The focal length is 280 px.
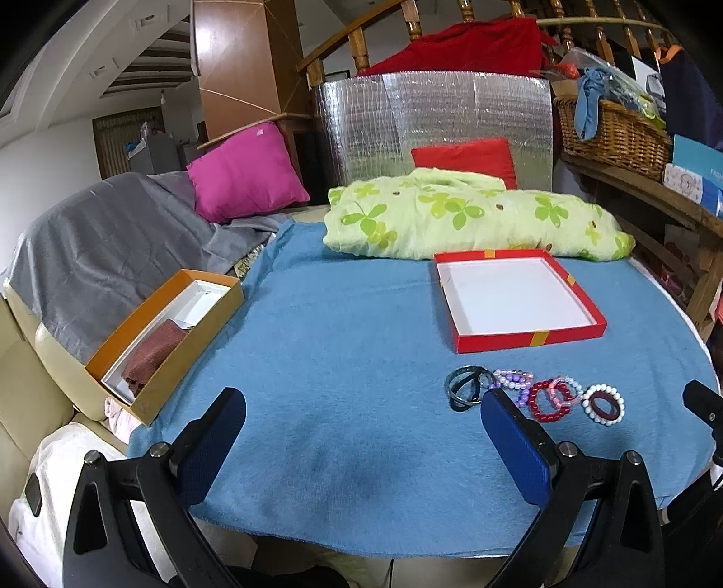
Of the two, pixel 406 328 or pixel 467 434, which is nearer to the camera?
pixel 467 434

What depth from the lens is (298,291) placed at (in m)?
0.58

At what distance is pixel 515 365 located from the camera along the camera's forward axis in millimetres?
326

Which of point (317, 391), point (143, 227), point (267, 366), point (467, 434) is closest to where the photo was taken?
point (467, 434)

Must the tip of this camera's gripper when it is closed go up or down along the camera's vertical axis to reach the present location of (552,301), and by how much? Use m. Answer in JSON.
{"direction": "up", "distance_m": 0.051}

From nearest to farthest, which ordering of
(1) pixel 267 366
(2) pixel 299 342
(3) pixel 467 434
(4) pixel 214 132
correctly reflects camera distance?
(3) pixel 467 434 < (1) pixel 267 366 < (2) pixel 299 342 < (4) pixel 214 132

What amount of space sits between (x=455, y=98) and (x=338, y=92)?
1.604ft

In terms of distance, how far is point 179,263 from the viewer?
0.64m

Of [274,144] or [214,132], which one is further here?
[214,132]

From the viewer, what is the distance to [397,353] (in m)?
0.39

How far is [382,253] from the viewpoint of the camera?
62.3cm

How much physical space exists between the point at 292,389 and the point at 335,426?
0.298 ft

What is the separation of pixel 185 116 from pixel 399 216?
17.575 ft

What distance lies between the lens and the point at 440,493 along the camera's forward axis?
0.23 m

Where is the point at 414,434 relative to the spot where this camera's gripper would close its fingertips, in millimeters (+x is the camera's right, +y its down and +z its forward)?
(60, 105, 154)

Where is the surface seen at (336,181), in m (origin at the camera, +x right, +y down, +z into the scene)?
(-0.110, -0.584, 1.160)

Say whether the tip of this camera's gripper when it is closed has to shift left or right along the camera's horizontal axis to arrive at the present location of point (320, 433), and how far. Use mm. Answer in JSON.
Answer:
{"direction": "left", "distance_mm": 49}

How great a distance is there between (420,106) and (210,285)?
3.353 feet

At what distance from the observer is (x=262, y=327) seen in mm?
495

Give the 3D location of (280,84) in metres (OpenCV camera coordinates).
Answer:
(-0.316, -0.883, 0.783)

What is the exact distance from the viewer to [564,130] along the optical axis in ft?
2.10

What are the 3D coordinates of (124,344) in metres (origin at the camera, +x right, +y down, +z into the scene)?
(-0.494, 0.072, 0.417)

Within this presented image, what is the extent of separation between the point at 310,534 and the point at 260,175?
0.93 m

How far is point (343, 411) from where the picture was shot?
0.33m

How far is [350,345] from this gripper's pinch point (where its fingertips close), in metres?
0.29

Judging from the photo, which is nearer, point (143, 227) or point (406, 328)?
point (406, 328)

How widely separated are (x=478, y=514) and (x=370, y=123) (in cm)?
125.9
